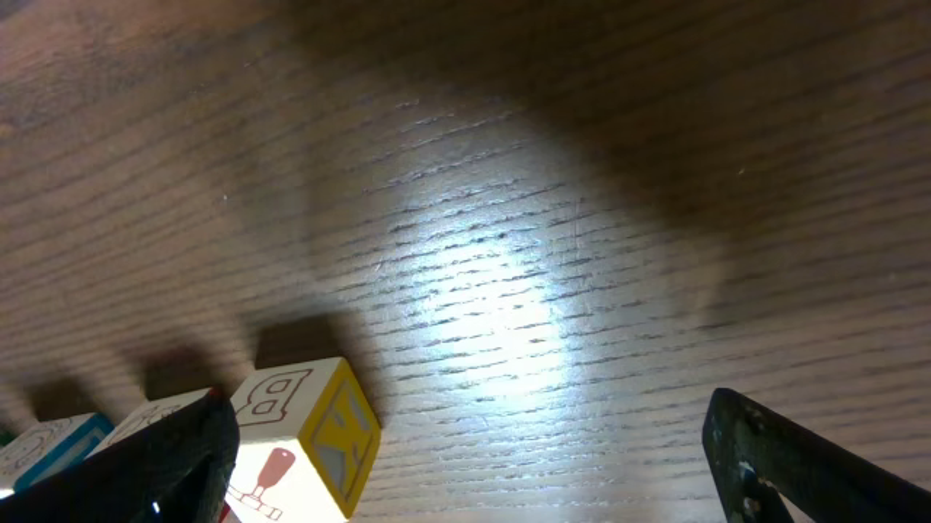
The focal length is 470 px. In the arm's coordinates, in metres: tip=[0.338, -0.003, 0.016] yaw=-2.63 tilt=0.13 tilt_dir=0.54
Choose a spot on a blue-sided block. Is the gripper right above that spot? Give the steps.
Blue-sided block: at (53, 445)
Spot straight below the gripper: (475, 350)
Offset right in the image ≈ -0.130 m
Offset up in the image ≈ -0.042 m
Image right, in the arm's axes = (cos(yaw), sin(yaw)) = (cos(-2.63), sin(-2.63)) = (-0.872, -0.490)
Image up, in the arm's axes = (-sin(yaw), cos(yaw)) = (0.490, -0.872)
Move = offset right × image right + offset up × image up = -0.130 × (-0.872, -0.490) + (-0.042) × (0.490, -0.872) = (0.093, 0.100) m
New position = tip + move = (0.338, -0.003) + (0.093, 0.100) = (0.431, 0.097) m
Distance to move = √(0.093² + 0.100²) = 0.137 m
Lined up (within 0.02 m)? 0.137 ≥ 0.02, so no
